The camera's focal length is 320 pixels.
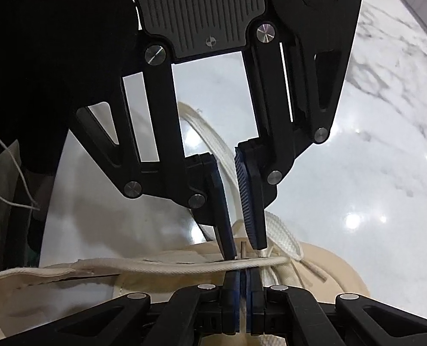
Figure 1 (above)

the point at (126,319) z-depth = 7.7 centimeters
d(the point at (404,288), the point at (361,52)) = 33.7 centimeters
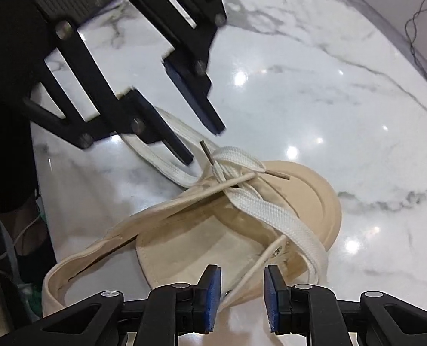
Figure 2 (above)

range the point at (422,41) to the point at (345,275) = 144.1 centimeters
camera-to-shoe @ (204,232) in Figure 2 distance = 22.7 centimeters
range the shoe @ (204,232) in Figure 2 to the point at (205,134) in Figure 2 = 12.8 centimeters
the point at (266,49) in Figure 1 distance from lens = 10.8 centimeters
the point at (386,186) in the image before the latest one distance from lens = 29.2 centimeters
